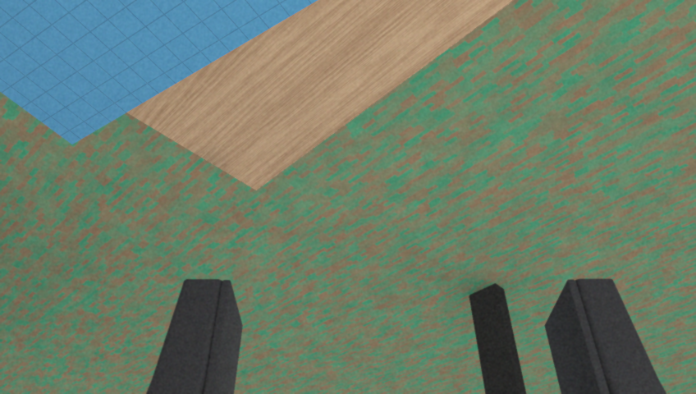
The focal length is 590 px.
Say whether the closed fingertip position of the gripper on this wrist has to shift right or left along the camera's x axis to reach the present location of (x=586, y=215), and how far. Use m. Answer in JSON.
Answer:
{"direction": "right", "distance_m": 0.647}

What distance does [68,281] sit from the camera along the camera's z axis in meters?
1.856

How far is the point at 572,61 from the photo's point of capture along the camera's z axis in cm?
125.0

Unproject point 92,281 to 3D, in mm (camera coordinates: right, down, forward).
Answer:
(-801, 266, 1861)

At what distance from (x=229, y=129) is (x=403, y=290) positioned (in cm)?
155.6

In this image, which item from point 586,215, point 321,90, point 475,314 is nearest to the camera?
point 321,90

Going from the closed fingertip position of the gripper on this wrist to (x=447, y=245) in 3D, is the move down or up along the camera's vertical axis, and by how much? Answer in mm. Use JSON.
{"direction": "down", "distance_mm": 121}

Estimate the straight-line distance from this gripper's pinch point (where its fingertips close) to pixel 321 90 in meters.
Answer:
0.293

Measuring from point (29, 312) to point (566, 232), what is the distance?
5.718ft

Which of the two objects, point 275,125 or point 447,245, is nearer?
point 275,125

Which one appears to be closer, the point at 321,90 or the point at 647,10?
the point at 321,90

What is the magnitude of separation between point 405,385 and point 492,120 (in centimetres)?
146.7

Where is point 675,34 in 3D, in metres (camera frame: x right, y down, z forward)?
(0.661, -0.329, 1.201)

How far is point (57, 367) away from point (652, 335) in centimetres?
225.1

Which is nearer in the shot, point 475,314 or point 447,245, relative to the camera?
point 447,245

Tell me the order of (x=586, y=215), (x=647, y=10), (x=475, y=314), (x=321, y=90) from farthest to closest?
(x=475, y=314)
(x=586, y=215)
(x=647, y=10)
(x=321, y=90)

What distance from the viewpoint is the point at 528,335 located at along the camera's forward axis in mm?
2157

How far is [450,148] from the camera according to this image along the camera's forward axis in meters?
1.439

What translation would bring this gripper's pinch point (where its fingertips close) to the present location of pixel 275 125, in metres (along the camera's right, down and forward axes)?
(-0.061, -0.073, 0.299)

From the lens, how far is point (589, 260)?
1.803 metres

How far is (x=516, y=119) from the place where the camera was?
1.369 m

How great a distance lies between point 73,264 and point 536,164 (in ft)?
4.470

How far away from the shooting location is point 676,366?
2367mm

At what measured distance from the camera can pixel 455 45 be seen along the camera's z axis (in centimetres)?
121.6

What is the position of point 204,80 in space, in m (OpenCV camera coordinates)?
(-0.094, -0.077, 0.391)

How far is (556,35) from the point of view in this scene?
3.940 feet

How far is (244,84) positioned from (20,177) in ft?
4.393
